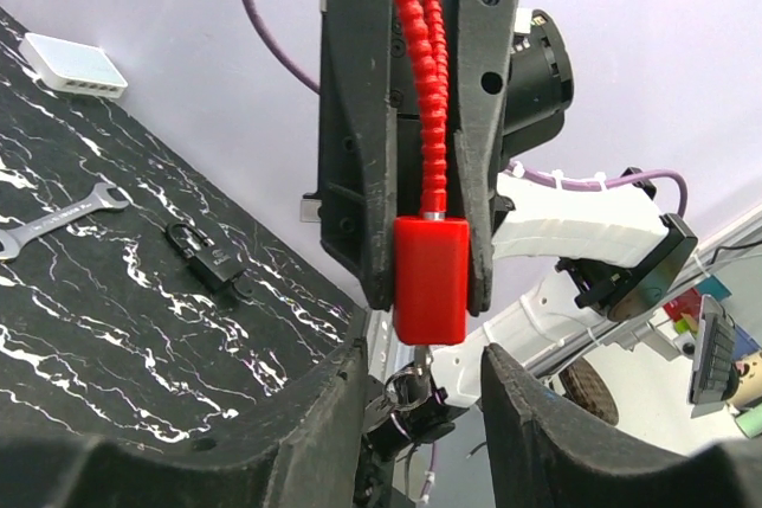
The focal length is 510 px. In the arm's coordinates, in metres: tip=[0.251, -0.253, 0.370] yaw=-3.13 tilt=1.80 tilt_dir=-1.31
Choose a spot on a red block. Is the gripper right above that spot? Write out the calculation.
Red block: at (428, 275)
Where the gripper would land: below the image
Error right in the image ≈ -0.020 m
Error up in the image ≈ -0.011 m (measured parallel to the ground, though from here the point appears above the landing spot)
Image right, in the arm's axes = (cos(yaw), sin(yaw)) = (cos(-3.13), sin(-3.13)) = (-1.000, -0.012)
Image up, in the arm's axes = (-sin(yaw), cos(yaw)) = (0.012, -1.000)
Move = error right * image right + error up * image up = -0.020 * (-1.000, -0.012) + (-0.011) * (0.012, -1.000) = (0.020, 0.011) m
Goal = tip + move = (0.251, -0.253) + (0.020, 0.011) = (0.271, -0.242) m
Distance to move = sqrt(0.020^2 + 0.011^2) = 0.023 m
Lined up (within 0.02 m)? 0.023 >= 0.02, so no
